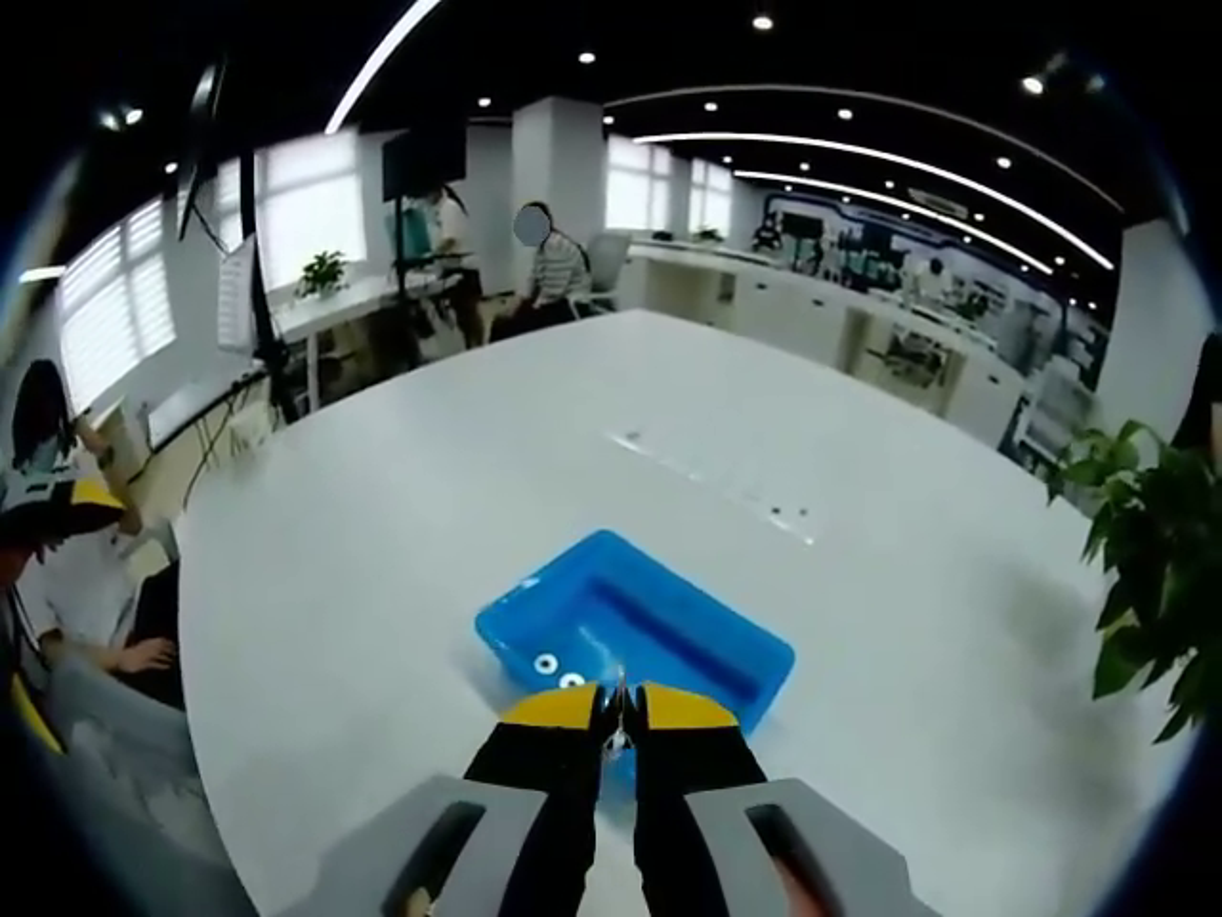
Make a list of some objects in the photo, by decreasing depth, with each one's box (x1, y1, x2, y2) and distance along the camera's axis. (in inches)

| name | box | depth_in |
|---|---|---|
| black monitor | [783, 212, 825, 241] | 147.9 |
| black monitor | [861, 222, 894, 252] | 132.1 |
| white cabinet | [731, 273, 846, 367] | 82.6 |
| white desk | [621, 243, 1023, 449] | 79.5 |
| green potted plant | [296, 250, 346, 298] | 74.2 |
| white desk | [273, 271, 458, 413] | 55.7 |
| blue plastic tray | [475, 531, 794, 734] | 11.8 |

